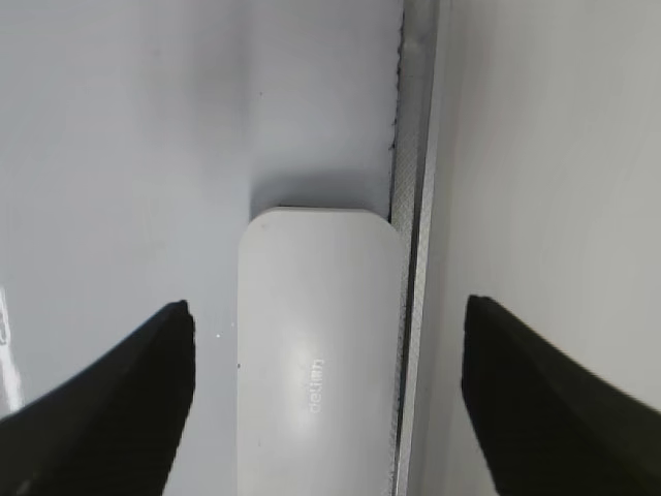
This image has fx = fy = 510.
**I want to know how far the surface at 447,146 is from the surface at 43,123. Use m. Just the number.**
0.161

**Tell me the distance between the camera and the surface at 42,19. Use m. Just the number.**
0.189

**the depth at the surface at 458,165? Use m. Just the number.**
0.215

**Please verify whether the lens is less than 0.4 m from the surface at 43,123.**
Yes.

